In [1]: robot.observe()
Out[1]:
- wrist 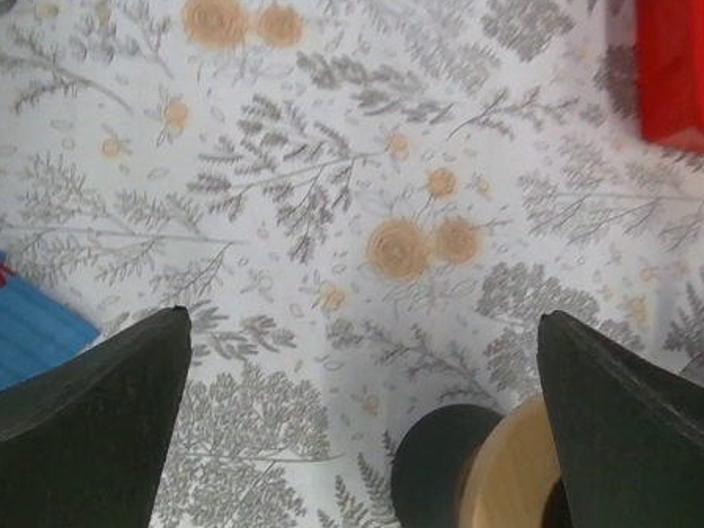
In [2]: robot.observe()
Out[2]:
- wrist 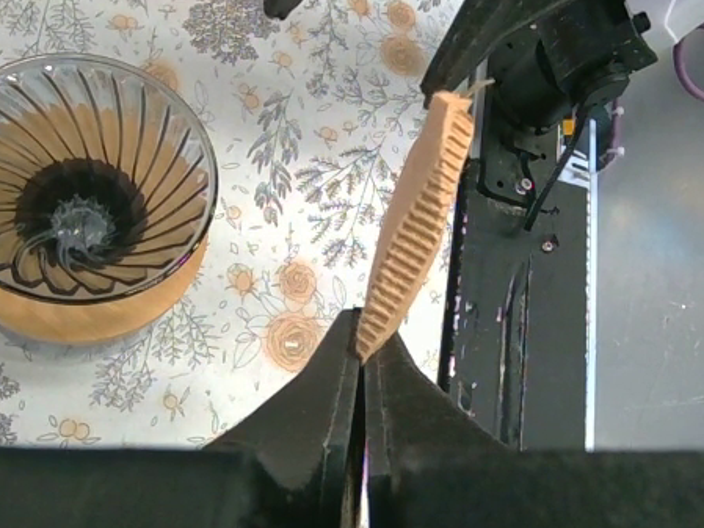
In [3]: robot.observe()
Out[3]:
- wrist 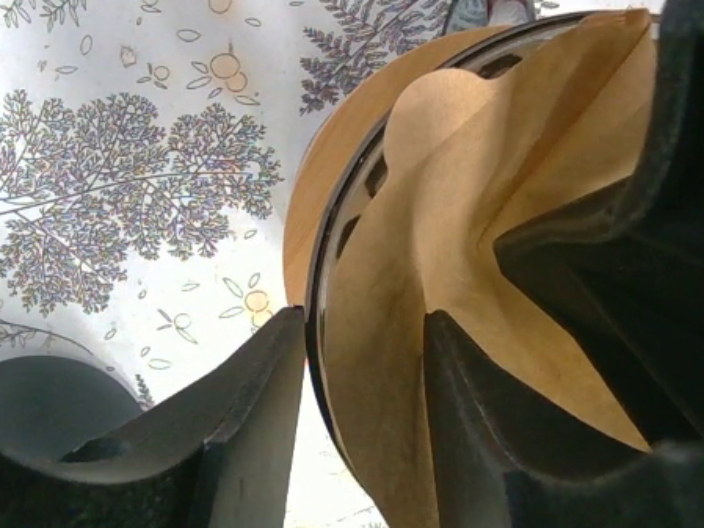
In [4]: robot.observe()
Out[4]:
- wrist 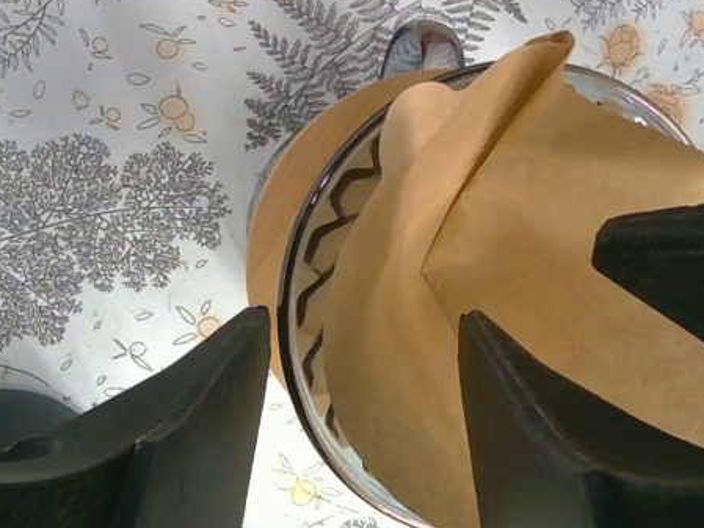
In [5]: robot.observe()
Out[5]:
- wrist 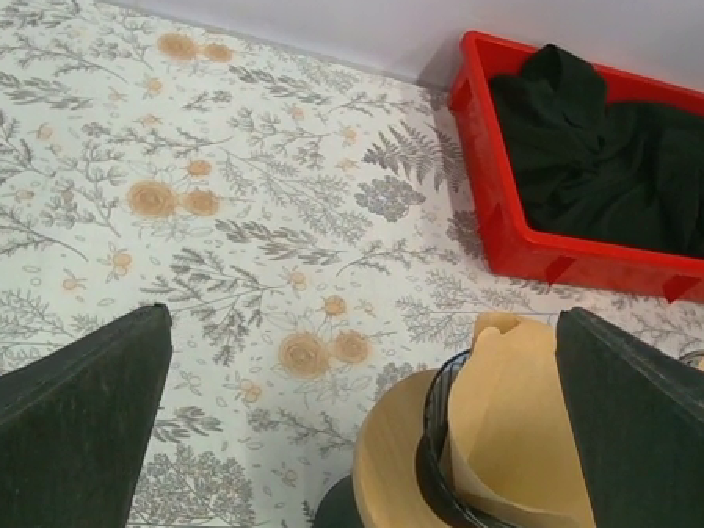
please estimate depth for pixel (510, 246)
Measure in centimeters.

59.6 centimeters

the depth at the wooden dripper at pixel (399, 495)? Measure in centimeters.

32.9 centimeters

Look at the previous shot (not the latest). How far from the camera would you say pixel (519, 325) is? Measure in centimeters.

15.2 centimeters

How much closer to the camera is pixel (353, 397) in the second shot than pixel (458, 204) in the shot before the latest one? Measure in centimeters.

4.9 centimeters

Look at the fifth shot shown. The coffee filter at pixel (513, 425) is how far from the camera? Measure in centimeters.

27.9 centimeters

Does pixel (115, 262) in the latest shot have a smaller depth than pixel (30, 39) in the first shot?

no

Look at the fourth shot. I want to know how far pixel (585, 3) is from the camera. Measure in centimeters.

30.9 centimeters

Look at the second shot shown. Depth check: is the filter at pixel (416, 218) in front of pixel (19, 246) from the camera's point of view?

yes

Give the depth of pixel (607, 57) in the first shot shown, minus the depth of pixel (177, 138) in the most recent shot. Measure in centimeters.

-11.9 centimeters

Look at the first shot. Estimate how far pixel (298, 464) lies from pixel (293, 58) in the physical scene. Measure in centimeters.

24.5 centimeters

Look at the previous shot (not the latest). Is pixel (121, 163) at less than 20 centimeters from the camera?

no

